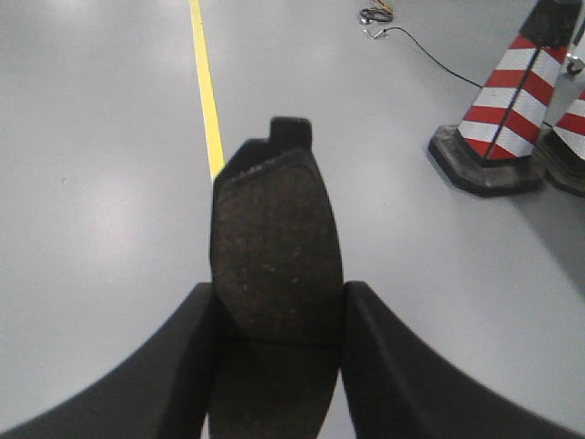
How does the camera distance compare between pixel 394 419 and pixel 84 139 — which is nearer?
pixel 394 419

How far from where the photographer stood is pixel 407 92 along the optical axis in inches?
81.16

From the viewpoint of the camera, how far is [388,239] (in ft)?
4.666

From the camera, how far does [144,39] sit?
7.395ft

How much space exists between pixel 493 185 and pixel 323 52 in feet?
3.723

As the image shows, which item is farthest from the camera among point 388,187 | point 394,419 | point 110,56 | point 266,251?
point 110,56

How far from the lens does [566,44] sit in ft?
4.533

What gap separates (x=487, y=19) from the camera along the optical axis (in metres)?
2.707

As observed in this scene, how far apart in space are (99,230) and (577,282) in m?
1.446

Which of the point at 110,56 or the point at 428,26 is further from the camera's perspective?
the point at 428,26

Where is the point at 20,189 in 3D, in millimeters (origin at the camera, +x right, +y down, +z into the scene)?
(-842, -33, 1473)

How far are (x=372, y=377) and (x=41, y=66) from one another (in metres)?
2.298

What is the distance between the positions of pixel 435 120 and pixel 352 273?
931 millimetres

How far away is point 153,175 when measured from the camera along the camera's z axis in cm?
155.8

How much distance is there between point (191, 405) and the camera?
0.320ft

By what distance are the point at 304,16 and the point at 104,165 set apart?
1574mm

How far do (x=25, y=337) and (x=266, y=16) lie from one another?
2.074 metres

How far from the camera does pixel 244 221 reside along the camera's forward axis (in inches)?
4.90

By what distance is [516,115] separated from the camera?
150.9 centimetres

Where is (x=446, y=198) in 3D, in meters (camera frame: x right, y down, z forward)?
(0.583, -0.004, 1.568)

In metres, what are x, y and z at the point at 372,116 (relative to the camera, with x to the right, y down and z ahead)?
(0.396, -0.355, 1.908)

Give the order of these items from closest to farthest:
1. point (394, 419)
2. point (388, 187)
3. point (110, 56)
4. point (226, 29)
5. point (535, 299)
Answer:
point (394, 419)
point (535, 299)
point (388, 187)
point (110, 56)
point (226, 29)

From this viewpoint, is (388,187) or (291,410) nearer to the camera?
(291,410)
